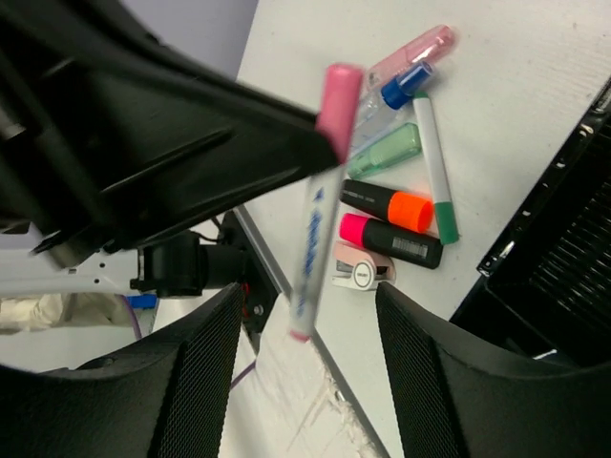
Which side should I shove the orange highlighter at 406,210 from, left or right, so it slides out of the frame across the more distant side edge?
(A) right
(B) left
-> A
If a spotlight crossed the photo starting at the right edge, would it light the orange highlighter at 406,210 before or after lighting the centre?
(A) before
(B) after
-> A
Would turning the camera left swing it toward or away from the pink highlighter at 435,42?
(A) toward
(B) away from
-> B
